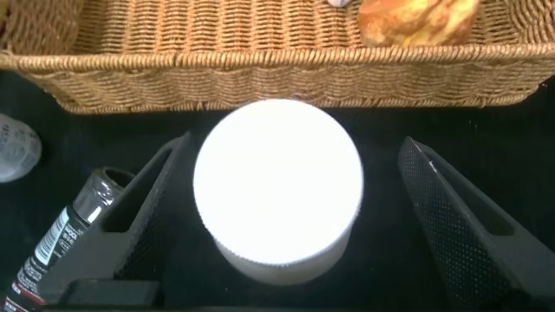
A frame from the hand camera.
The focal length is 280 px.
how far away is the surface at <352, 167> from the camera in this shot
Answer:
7.5cm
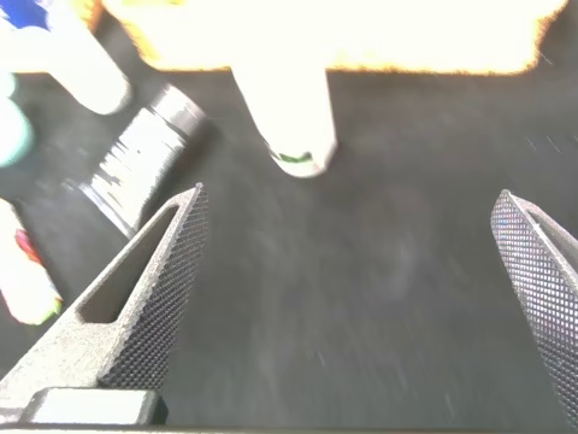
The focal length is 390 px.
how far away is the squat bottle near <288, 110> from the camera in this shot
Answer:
26.8cm
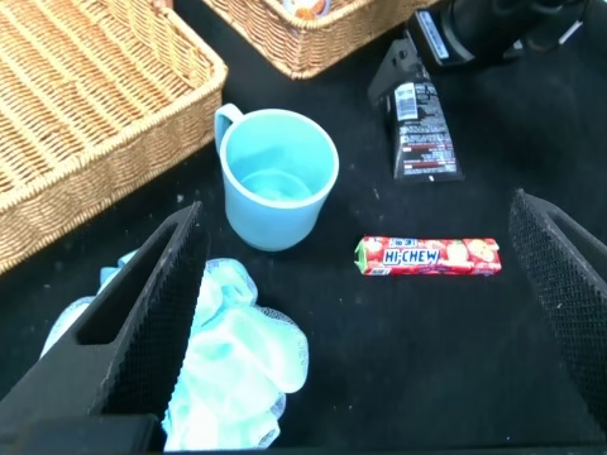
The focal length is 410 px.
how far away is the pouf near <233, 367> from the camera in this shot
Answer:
21.4cm
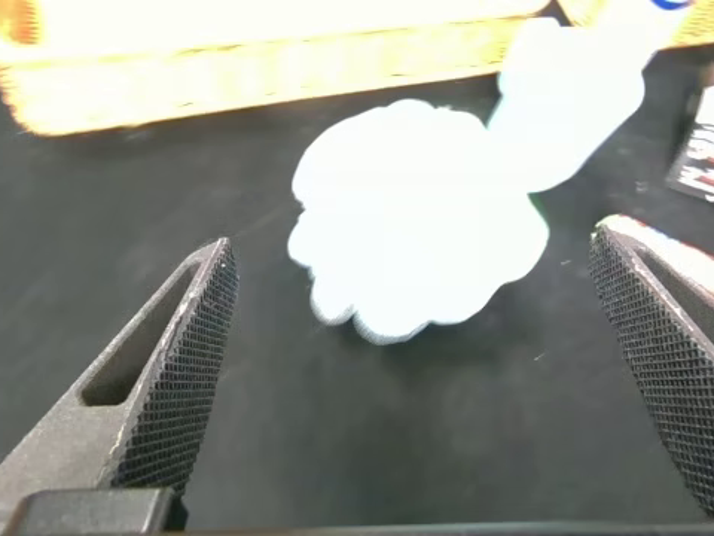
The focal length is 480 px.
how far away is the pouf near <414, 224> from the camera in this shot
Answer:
24.8cm
